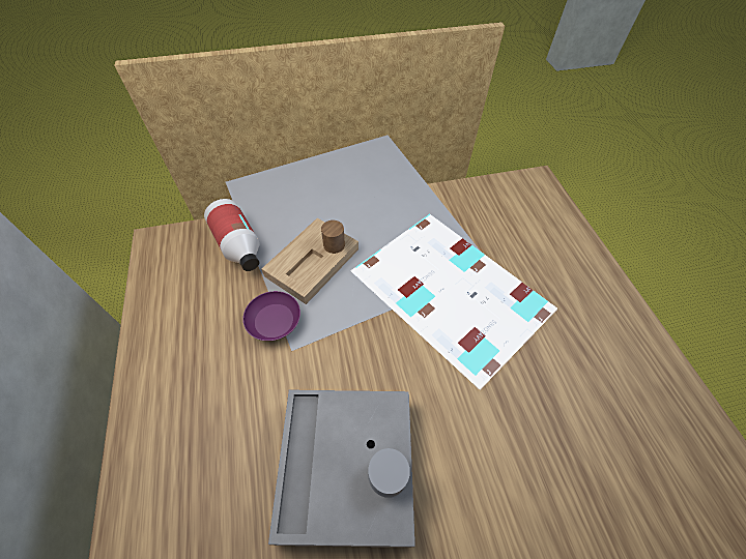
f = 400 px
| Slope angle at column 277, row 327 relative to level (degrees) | 0 |
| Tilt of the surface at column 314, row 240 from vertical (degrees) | 90 |
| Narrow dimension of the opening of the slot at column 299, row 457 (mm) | 34 |
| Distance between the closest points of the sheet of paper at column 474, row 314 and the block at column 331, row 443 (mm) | 95 |
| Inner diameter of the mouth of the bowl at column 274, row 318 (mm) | 89 |
